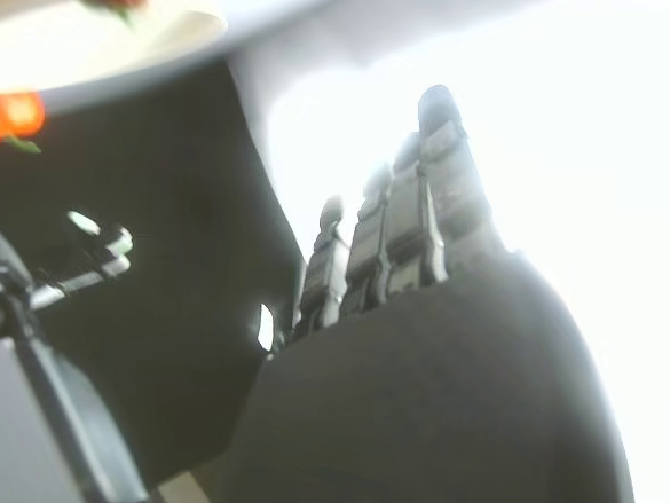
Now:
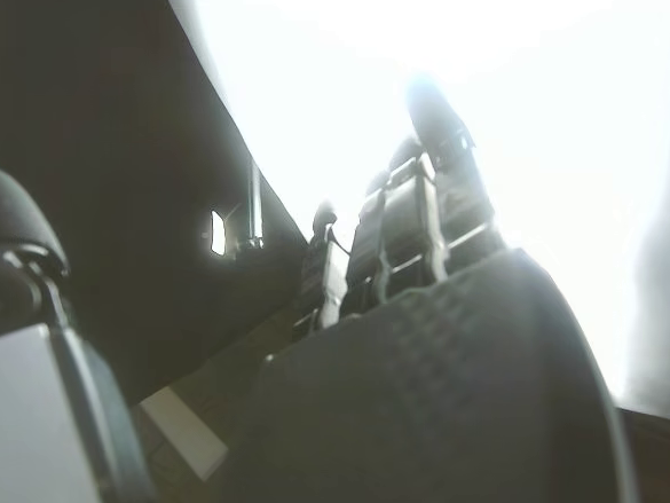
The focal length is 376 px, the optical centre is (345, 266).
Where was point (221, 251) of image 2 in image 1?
[268, 345]
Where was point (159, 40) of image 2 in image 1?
[233, 157]
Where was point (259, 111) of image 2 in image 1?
[313, 220]
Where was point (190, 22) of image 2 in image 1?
[262, 146]
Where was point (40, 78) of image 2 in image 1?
[130, 183]
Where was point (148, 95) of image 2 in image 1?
[217, 200]
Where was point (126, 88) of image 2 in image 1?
[200, 194]
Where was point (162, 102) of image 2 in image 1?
[228, 205]
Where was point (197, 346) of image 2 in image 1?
[226, 431]
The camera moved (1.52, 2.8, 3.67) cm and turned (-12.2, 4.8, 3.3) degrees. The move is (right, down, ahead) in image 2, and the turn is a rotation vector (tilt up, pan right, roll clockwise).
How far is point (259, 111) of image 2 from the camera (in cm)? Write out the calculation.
In image 1: (313, 220)
Lens distortion: small
With the camera's turn undone = (313, 220) rotated by (12.2, -4.8, -3.3) degrees = (273, 137)
Parallax in y = 137 - 111 = 26 px
Pixels from centre = 137 - 266 = -129 px
Depth = (focal length · move down - pixels from centre · move ahead) / parallax = (376 · 2.8 - (-129) · 3.67) / 26 = (1052.8 - (-473.43)) / 26 = 1526.23 / 26 = 58.7 cm
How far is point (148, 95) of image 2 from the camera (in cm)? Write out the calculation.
In image 1: (217, 200)
Lens distortion: small
With the camera's turn undone = (217, 200) rotated by (12.2, -4.8, -3.3) degrees = (165, 118)
Parallax in y = 118 - 95 = 23 px
Pixels from centre = 118 - 266 = -148 px
Depth = (focal length · move down - pixels from centre · move ahead) / parallax = (376 · 2.8 - (-148) · 3.67) / 23 = (1052.8 - (-543.16)) / 23 = 1595.96 / 23 = 69.4 cm
